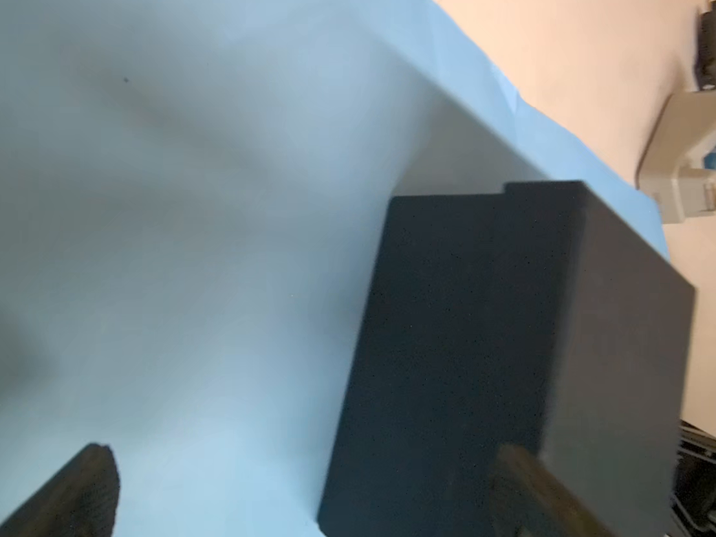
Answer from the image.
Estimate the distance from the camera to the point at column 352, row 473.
Along the camera's viewing axis, the point at column 352, row 473 is 6.6 inches out.

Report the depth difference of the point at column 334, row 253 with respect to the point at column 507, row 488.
With the point at column 507, row 488 set to zero depth, the point at column 334, row 253 sits at 2.8 inches.

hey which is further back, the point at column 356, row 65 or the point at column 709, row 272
Between the point at column 709, row 272 and the point at column 356, row 65, the one that lies farther from the camera is the point at column 709, row 272.

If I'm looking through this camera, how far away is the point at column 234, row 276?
The distance from the camera to the point at column 234, row 276 is 5.5 inches.

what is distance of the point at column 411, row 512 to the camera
The distance from the camera to the point at column 411, row 512 is 5.9 inches.

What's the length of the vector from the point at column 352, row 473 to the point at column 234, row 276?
The distance separating the point at column 352, row 473 and the point at column 234, row 276 is roughly 3.3 inches.

